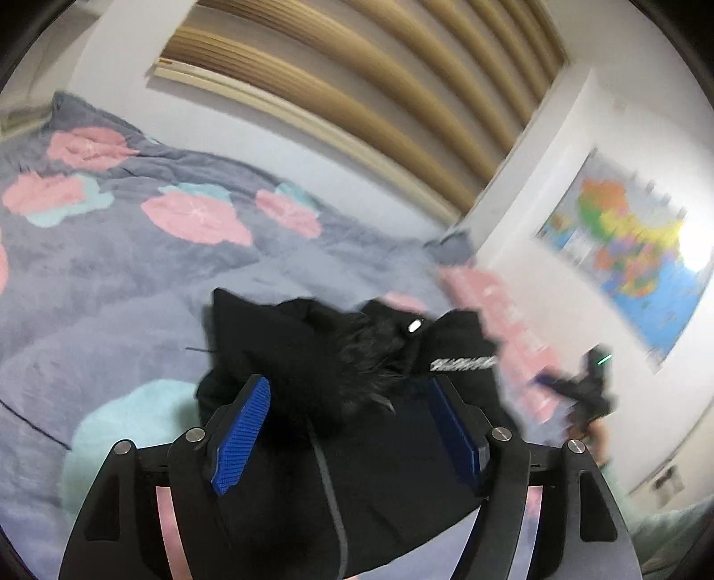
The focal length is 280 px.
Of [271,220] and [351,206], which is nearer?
[271,220]

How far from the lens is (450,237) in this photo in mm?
1205

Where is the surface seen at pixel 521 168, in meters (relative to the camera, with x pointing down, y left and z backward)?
(-0.633, -0.802, -1.002)

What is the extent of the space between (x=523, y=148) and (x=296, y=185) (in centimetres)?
108.8

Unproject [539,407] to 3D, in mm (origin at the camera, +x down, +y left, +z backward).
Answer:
(320, -582, -660)

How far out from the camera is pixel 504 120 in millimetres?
896

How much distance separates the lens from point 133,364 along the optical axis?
0.192m

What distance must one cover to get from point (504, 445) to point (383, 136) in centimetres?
98.6

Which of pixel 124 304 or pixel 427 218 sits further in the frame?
pixel 427 218

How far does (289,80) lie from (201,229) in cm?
55.3

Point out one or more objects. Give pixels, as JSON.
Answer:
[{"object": "black jacket", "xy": [357, 424]}, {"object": "grey bed blanket", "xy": [112, 277]}, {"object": "map", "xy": [625, 250]}]

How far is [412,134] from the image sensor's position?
2.794ft

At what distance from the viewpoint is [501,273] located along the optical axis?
1.212 metres

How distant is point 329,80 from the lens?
0.632 metres

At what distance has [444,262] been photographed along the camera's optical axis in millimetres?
1158

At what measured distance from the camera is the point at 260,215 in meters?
0.621

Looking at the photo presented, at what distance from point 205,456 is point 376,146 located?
0.987m

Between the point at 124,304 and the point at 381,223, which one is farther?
the point at 381,223
